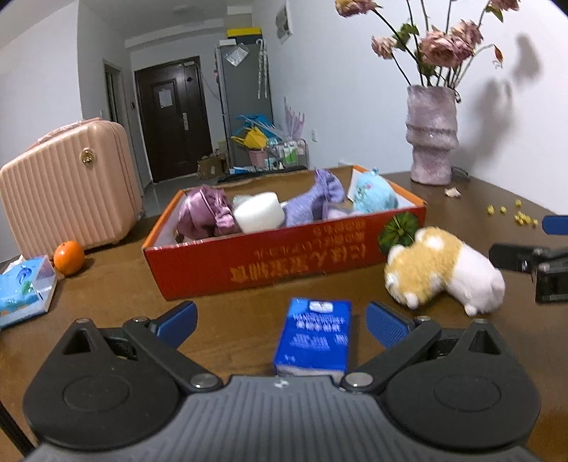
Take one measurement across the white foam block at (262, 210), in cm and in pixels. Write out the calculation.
Physical span ≈ 6.2 cm
Edge pixels: (233, 215), (281, 208)
Span in the image = √((281 − 233)² + (215 − 208)²) = 49 px
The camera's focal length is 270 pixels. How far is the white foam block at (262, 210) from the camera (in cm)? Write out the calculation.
Distance = focal length × physical span / span in the image = 270 × 6.2 / 49 = 34.2 cm
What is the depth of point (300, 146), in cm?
200.4
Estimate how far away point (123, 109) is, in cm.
309.7
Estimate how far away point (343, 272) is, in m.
0.304
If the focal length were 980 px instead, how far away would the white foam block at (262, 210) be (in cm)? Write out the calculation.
Distance = focal length × physical span / span in the image = 980 × 6.2 / 49 = 124.0 cm
